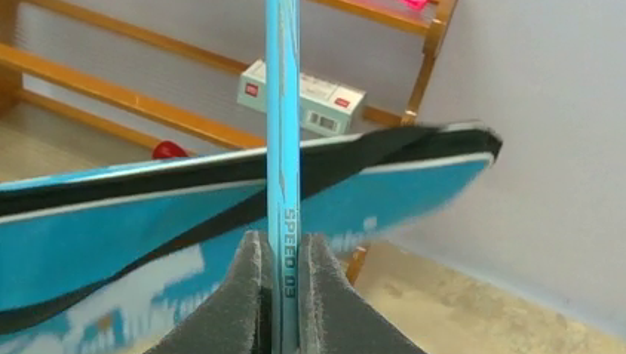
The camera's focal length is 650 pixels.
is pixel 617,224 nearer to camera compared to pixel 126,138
Yep
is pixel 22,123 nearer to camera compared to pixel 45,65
Nope
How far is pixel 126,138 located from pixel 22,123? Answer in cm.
12.8 cm
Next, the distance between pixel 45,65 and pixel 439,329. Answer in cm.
46.5 cm
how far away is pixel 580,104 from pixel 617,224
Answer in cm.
13.5 cm
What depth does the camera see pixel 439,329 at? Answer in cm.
65.4 cm
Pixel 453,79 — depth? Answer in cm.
63.4 cm
